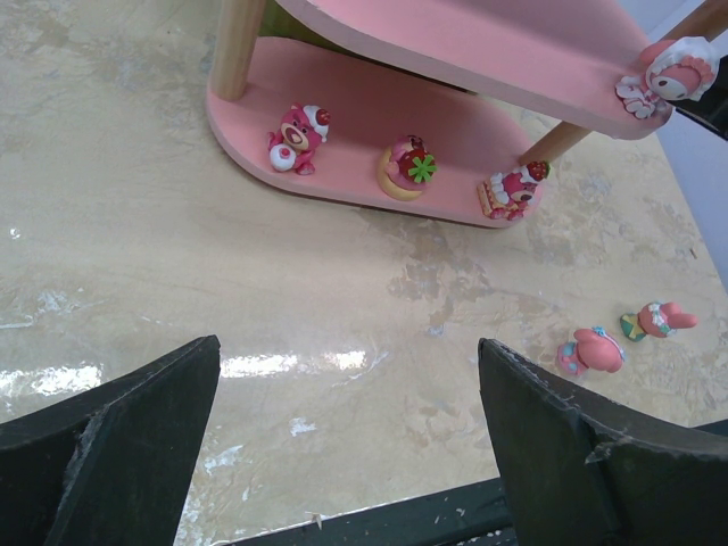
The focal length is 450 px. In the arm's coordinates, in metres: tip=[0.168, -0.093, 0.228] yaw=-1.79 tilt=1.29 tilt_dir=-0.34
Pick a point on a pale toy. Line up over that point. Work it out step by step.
Pale toy: at (405, 171)
Spot straight below the gripper: (243, 421)
Error right in the picture ≈ 0.109 m
Error up in the picture ≈ 0.215 m
Picture right, in the arm's axes = (cos(yaw), sin(yaw)) = (cos(-1.79), sin(-1.79)) = (-0.217, -0.976)
Picture up, in the arm's axes = (-sin(yaw), cos(yaw)) = (0.976, -0.217)
Move = error right × picture right + error up × picture up = 0.109 × (-0.217, -0.976) + 0.215 × (0.976, -0.217) = (0.186, -0.153) m
Goal = tip + move = (0.168, -0.093) + (0.186, -0.153) = (0.354, -0.246) m
Length of the move = √(0.186² + (-0.153)²) = 0.241 m
Lined up before the move (within 0.02 m)? 0.241 ≥ 0.02, so no
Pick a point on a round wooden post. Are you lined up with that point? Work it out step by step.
Round wooden post: at (223, 85)
Spot straight below the gripper: (243, 421)
Error right in the picture ≈ -0.056 m
Error up in the picture ≈ 0.269 m
Picture right, in the arm's axes = (cos(yaw), sin(yaw)) = (cos(-1.79), sin(-1.79)) = (-0.217, -0.976)
Picture up, in the arm's axes = (-sin(yaw), cos(yaw)) = (0.976, -0.217)
Move = error right × picture right + error up × picture up = -0.056 × (-0.217, -0.976) + 0.269 × (0.976, -0.217) = (0.275, -0.004) m
Goal = tip + move = (0.168, -0.093) + (0.275, -0.004) = (0.443, -0.097) m
Length of the move = √(0.275² + (-0.004)²) = 0.275 m
Lined up (within 0.02 m)? 0.275 ≥ 0.02, so no
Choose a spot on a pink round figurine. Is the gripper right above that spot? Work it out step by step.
Pink round figurine: at (680, 65)
Spot straight below the gripper: (243, 421)
Error right in the picture ≈ 0.240 m
Error up in the picture ≈ 0.226 m
Picture right, in the arm's axes = (cos(yaw), sin(yaw)) = (cos(-1.79), sin(-1.79)) = (-0.217, -0.976)
Picture up, in the arm's axes = (-sin(yaw), cos(yaw)) = (0.976, -0.217)
Move = error right × picture right + error up × picture up = 0.240 × (-0.217, -0.976) + 0.226 × (0.976, -0.217) = (0.168, -0.283) m
Goal = tip + move = (0.168, -0.093) + (0.168, -0.283) = (0.336, -0.376) m
Length of the move = √(0.168² + (-0.283)²) = 0.329 m
Lined up (within 0.02 m)? 0.329 ≥ 0.02, so no
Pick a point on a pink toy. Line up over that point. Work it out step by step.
Pink toy: at (302, 133)
Spot straight below the gripper: (243, 421)
Error right in the picture ≈ 0.010 m
Error up in the picture ≈ 0.217 m
Picture right, in the arm's axes = (cos(yaw), sin(yaw)) = (cos(-1.79), sin(-1.79)) = (-0.217, -0.976)
Picture up, in the arm's axes = (-sin(yaw), cos(yaw)) = (0.976, -0.217)
Move = error right × picture right + error up × picture up = 0.010 × (-0.217, -0.976) + 0.217 × (0.976, -0.217) = (0.210, -0.057) m
Goal = tip + move = (0.168, -0.093) + (0.210, -0.057) = (0.378, -0.150) m
Length of the move = √(0.210² + (-0.057)²) = 0.218 m
Lined up before the move (within 0.02 m)? 0.218 ≥ 0.02, so no
